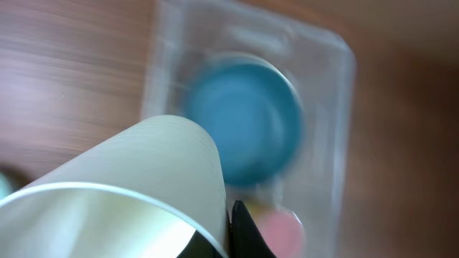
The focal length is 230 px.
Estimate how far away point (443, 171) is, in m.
0.60
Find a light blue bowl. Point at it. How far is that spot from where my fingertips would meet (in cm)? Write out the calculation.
Where the fingertips would meet: at (227, 211), depth ≈ 9.5 cm
Light blue bowl: at (241, 103), depth ≈ 40.9 cm
Forward = object depth - fingertip depth = 40.9 - 9.5 = 31.4 cm
Right of the fingertips ≈ 2.1 cm
Down from the fingertips ≈ -7.9 cm
Total distance = √(forward² + right² + down²) = √(31.4² + 2.1² + (-7.9)²) = 32.4 cm
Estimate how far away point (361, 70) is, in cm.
53.5
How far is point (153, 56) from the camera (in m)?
0.40
